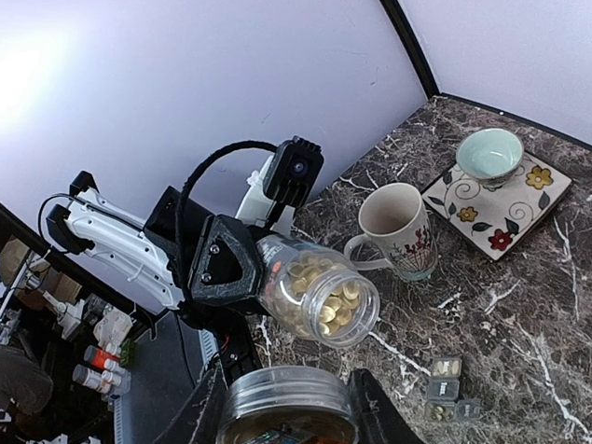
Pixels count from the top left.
Do you think the spot at pixel x=528, y=271 or the spot at pixel x=126, y=311 is closer to the camera?
the spot at pixel x=528, y=271
Depth to the spot at pixel x=511, y=248, please. In cm, please. No need to be exact.
39 cm
I'd like to know how much farther the spot at pixel x=53, y=78 is than the spot at pixel x=328, y=284 from where the camera is. In cm, please. No need to be exact.
33 cm
What's the depth to the spot at pixel x=562, y=224 in cm? No need to be exact.
37 cm
Distance of the spot at pixel x=196, y=395 from the lens in cm? No need to be exact.
7 cm
